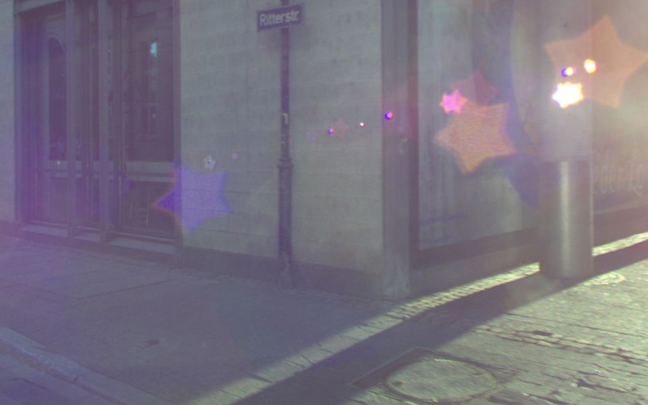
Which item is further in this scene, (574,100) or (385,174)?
(574,100)

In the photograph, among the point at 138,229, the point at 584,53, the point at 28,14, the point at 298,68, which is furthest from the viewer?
the point at 28,14

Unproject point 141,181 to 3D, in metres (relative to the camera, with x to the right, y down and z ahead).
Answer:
(-2.34, -0.25, 9.13)

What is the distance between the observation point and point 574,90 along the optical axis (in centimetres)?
715

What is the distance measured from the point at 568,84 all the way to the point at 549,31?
1.78ft

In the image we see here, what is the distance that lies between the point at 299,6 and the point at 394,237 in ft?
7.14

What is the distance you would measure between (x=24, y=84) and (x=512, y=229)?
702 centimetres

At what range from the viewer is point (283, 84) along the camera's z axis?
6.77m

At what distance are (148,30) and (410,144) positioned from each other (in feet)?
20.5

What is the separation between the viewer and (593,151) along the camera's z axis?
7312 mm

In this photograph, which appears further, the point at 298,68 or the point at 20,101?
the point at 20,101

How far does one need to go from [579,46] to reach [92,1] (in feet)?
19.5

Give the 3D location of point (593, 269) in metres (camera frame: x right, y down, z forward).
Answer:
(2.58, 0.62, 7.40)

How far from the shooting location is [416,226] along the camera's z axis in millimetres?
6312

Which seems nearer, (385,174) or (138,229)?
(385,174)

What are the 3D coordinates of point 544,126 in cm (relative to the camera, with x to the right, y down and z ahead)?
(223, -77, 766)

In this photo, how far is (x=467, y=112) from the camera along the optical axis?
22.9 ft

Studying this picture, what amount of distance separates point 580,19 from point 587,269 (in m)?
2.34

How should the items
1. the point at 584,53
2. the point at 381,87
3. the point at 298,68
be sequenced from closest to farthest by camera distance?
the point at 381,87 → the point at 298,68 → the point at 584,53

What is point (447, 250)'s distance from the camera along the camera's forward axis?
22.3 feet

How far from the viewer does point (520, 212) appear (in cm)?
789

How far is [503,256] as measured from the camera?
7.59 meters

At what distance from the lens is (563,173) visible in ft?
23.9
